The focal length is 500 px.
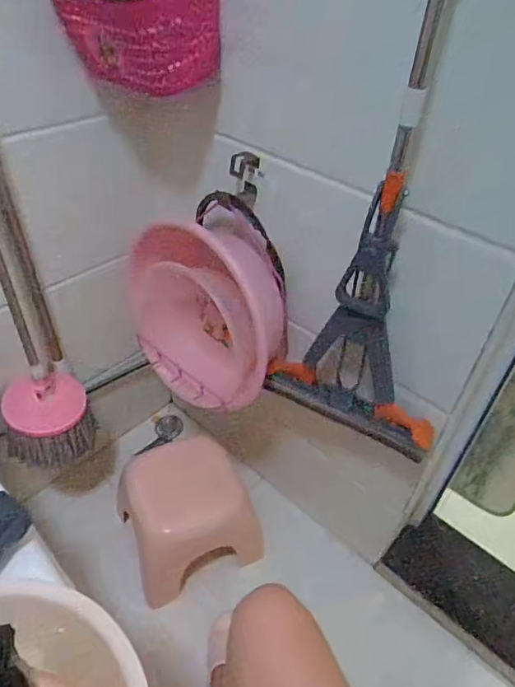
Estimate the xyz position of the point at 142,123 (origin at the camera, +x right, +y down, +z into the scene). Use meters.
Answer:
(-0.256, -0.491, 1.112)

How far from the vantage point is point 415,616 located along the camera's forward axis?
113.8 centimetres

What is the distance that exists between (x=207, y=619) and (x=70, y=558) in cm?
33.3

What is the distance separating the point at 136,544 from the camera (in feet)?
3.625

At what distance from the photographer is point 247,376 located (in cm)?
89.1

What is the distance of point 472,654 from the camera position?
1.074 m

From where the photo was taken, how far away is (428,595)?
3.666 ft

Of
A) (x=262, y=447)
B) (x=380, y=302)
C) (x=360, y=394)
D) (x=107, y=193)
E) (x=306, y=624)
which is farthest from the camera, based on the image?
(x=262, y=447)

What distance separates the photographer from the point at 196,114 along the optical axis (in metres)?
1.062

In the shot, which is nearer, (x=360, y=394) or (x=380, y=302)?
(x=380, y=302)

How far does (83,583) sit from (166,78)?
1015mm

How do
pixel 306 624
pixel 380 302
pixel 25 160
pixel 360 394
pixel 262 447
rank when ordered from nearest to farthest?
pixel 306 624 < pixel 380 302 < pixel 360 394 < pixel 25 160 < pixel 262 447

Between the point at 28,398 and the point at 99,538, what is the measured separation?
353 mm

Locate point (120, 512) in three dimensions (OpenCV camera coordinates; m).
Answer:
(-0.307, 0.379, 1.118)

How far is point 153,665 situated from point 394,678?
56.5 cm

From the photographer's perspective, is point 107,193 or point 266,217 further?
point 107,193

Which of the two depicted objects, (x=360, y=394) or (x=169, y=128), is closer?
(x=360, y=394)

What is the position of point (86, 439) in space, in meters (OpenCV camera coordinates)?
(-0.394, 0.221, 1.151)

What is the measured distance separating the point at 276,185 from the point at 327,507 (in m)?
0.782

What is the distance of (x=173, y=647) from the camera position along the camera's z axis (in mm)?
1066

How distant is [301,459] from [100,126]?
0.882 m

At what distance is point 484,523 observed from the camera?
54.75 inches

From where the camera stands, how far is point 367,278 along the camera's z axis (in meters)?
0.741
